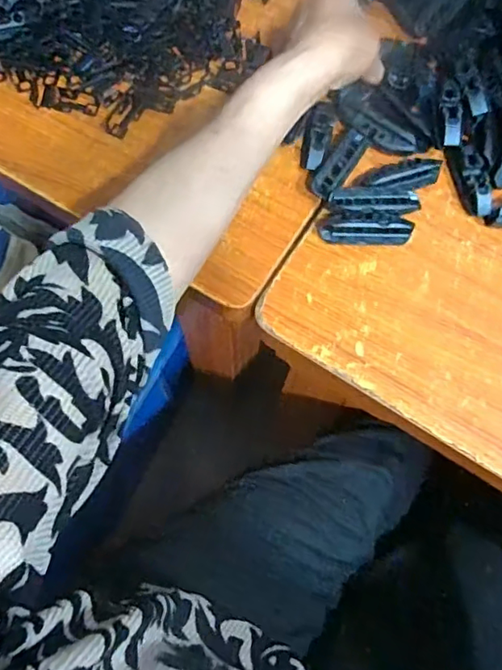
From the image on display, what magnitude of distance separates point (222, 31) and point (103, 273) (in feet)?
1.076

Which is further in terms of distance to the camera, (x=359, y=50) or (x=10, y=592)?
(x=359, y=50)

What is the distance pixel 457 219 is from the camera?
1.469 feet

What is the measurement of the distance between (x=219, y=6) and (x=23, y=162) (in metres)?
0.238

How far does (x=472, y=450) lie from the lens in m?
0.388

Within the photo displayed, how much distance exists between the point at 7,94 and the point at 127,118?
0.375 feet

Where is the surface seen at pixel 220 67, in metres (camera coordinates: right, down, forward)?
(-0.028, -0.250, 0.496)

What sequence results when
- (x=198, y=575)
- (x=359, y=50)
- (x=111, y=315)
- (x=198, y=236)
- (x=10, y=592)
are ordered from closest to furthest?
(x=10, y=592) < (x=111, y=315) < (x=198, y=236) < (x=359, y=50) < (x=198, y=575)

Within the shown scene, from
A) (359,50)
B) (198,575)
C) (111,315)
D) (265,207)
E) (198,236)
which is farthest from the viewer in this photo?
(198,575)

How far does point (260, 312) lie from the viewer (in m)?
0.413

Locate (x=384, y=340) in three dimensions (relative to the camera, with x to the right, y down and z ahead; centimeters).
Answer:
(9.8, 0.3, 41.0)

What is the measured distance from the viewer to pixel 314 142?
17.64 inches

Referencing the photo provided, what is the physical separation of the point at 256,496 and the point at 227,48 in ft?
1.405

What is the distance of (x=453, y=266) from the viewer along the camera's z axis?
434mm

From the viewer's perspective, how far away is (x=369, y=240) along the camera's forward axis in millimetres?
432

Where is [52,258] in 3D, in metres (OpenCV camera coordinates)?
(-0.110, -0.043, 0.300)

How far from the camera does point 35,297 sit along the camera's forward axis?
0.923 feet

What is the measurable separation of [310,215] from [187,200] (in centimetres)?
15.4

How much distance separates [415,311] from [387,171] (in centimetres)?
11.9

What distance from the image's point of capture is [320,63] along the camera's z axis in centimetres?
36.9

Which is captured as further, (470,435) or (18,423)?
(470,435)

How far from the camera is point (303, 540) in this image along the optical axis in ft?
1.758

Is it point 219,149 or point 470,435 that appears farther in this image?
point 470,435
